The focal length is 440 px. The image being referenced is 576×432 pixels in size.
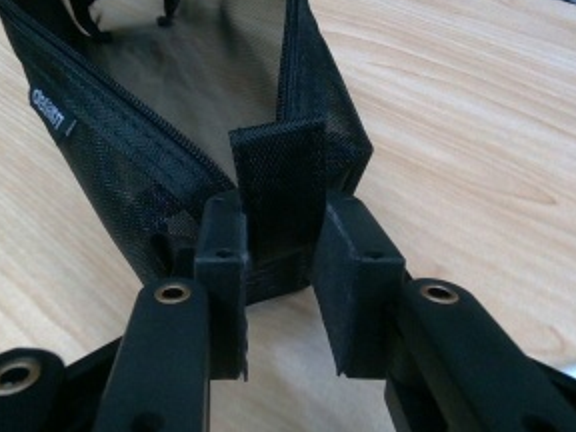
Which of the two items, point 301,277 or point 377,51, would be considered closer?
point 301,277

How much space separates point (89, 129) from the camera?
4.26 inches

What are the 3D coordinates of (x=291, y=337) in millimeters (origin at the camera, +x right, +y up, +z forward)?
(1, -40, 145)

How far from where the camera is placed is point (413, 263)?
0.551ft

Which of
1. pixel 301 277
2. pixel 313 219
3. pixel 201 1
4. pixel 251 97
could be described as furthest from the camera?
pixel 201 1

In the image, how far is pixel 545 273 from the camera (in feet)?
0.561

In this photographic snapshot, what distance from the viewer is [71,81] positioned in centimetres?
11.1

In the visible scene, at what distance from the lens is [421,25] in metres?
0.277

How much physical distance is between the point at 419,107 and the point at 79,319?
184 mm

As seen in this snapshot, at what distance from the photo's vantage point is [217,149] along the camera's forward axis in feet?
0.636

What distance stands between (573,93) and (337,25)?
5.21 inches

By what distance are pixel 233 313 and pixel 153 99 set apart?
0.552 ft

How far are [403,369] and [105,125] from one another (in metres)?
0.086

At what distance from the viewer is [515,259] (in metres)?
0.174

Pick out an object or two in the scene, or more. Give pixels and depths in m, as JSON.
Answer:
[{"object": "pouch", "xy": [117, 159], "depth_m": 0.104}]

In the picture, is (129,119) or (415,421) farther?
(129,119)

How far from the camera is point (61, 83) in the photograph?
0.115 meters

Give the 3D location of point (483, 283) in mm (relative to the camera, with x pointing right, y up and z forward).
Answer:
(69, -24, 166)
